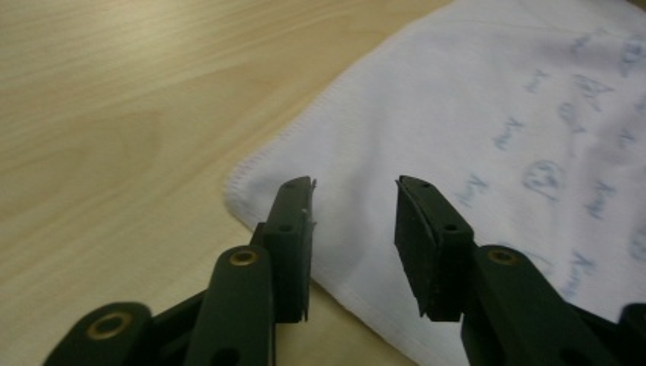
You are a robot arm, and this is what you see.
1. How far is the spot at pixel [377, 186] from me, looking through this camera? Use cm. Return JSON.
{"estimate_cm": 12.6}
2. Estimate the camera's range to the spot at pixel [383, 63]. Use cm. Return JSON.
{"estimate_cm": 17.9}
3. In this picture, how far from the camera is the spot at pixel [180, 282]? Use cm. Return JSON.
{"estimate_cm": 11.2}
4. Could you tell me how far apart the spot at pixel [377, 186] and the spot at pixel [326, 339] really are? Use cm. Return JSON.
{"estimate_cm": 5.7}
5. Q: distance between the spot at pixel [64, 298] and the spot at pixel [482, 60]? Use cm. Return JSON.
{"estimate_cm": 22.6}
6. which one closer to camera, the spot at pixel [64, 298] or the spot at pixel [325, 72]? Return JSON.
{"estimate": "spot at pixel [64, 298]"}
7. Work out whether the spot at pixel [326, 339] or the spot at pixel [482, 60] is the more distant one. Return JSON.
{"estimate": "spot at pixel [482, 60]"}
